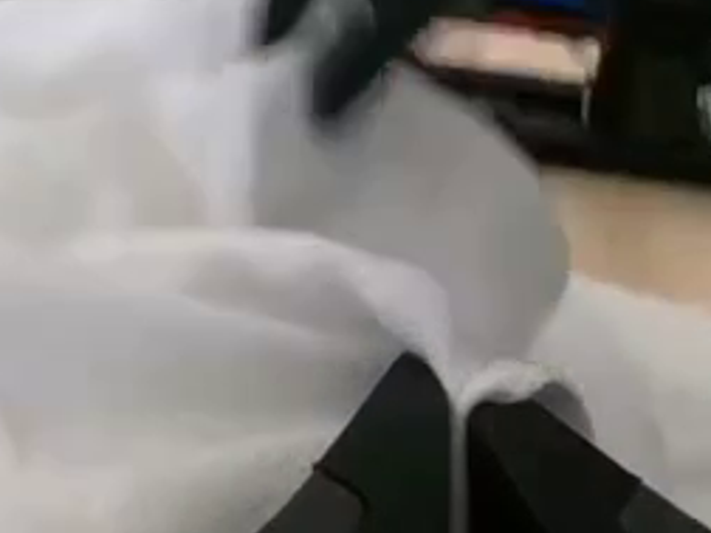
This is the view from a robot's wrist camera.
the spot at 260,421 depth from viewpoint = 13.1cm
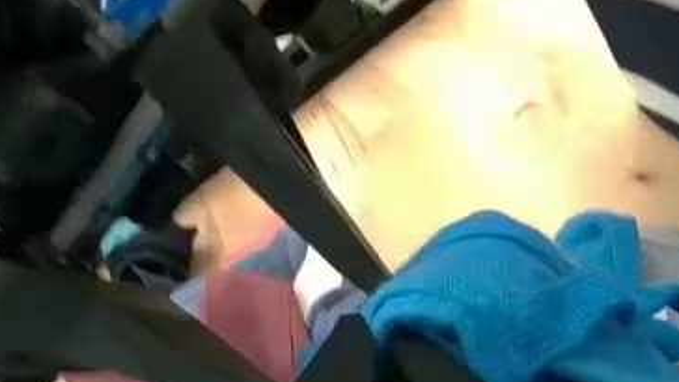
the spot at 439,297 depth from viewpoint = 9.9cm
